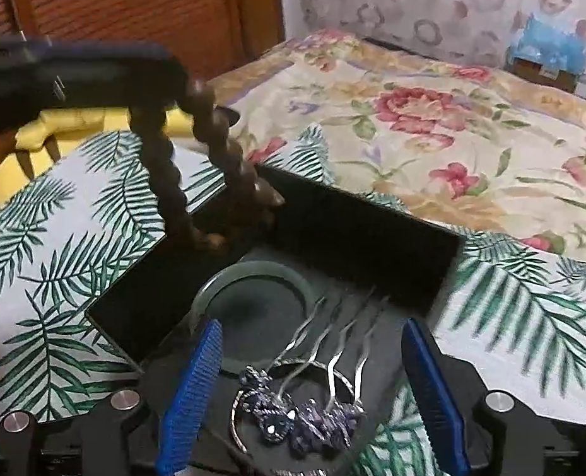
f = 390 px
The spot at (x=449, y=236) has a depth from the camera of 16.4 cm.
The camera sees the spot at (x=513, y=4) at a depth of 134.7 cm.
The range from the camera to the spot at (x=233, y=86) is 102.8 cm.
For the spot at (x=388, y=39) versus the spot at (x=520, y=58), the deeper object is the spot at (x=388, y=39).
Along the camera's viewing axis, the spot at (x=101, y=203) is 31.3 cm out.
